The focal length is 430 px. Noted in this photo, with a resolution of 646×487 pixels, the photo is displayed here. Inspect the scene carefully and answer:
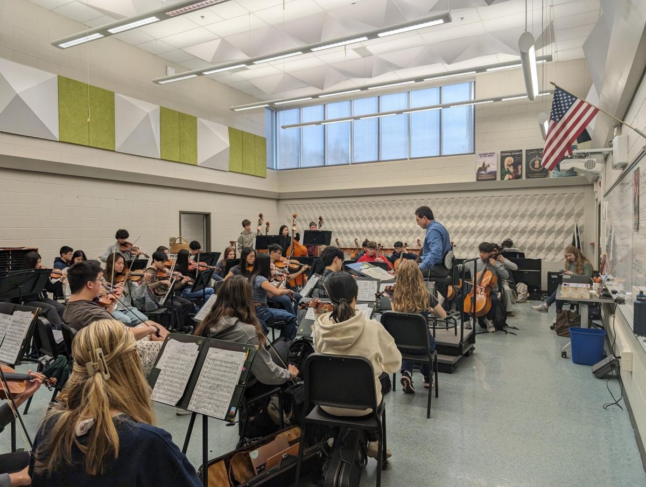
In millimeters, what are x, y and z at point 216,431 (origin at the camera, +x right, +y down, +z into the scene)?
(-808, 1418, 3254)

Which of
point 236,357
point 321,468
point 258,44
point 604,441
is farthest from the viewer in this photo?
point 258,44

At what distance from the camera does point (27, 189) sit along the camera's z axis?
23.6ft

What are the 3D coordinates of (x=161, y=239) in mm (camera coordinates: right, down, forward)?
(-3564, -89, 9484)

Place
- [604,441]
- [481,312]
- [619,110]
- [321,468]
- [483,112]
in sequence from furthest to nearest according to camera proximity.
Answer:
1. [483,112]
2. [481,312]
3. [619,110]
4. [604,441]
5. [321,468]

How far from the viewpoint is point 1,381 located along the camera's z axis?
6.77 ft

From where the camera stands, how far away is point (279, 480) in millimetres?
2318

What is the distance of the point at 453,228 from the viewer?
36.1 ft

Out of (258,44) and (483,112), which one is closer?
(258,44)

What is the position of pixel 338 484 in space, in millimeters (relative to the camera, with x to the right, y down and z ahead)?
(79, 1239, 2219)

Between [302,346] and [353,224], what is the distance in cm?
925

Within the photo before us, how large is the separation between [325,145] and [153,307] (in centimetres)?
844

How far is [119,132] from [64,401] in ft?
27.2

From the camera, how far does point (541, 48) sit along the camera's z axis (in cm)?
827

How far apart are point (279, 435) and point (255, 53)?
7.76 meters

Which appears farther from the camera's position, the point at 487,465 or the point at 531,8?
the point at 531,8

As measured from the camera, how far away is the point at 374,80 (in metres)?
11.1

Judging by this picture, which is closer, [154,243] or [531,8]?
[531,8]

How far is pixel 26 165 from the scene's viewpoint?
7.07 meters

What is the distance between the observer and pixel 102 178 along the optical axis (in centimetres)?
832

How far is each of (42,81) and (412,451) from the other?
8.04 m

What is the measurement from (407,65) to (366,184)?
12.0ft

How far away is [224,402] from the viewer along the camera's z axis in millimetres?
2010
